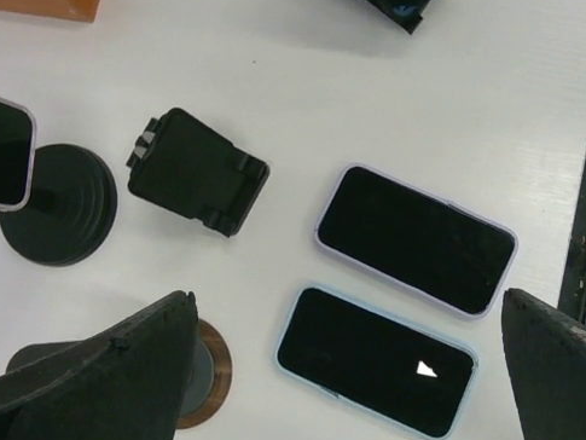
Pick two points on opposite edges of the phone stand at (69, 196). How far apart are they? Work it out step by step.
Real size ≈ 10.9 cm
Opposite edges: (31, 260), (95, 154)
Size in the image = √((95 − 31)² + (260 − 154)²) = 124 px
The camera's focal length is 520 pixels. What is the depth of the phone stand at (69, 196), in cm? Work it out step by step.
Distance = focal length × real size / size in the image = 520 × 10.9 / 124 = 45.7 cm
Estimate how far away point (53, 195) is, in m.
0.461
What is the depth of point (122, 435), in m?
0.100
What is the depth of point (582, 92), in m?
0.412
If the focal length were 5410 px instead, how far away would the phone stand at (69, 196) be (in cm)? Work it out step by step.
Distance = focal length × real size / size in the image = 5410 × 10.9 / 124 = 475.6 cm
